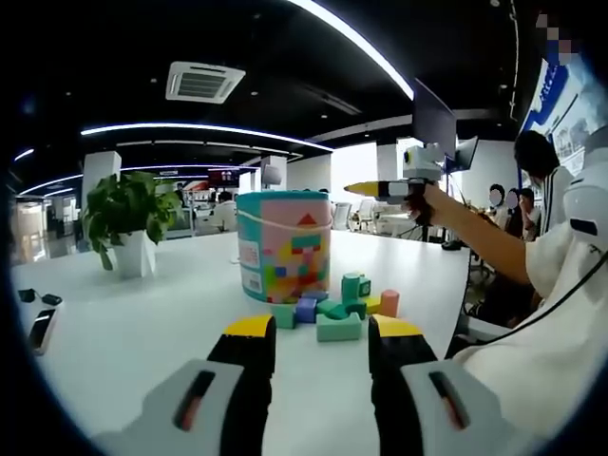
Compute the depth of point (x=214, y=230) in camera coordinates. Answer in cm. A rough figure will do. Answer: Around 253 centimetres.
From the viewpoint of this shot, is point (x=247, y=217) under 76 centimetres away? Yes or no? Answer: Yes
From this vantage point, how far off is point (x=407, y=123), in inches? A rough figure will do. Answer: Depth: 153 inches.
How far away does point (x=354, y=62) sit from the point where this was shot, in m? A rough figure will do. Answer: Its depth is about 2.02 metres.
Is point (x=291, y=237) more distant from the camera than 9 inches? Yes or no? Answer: Yes
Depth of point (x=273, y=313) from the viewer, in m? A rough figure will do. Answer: Somewhere near 0.27 metres.
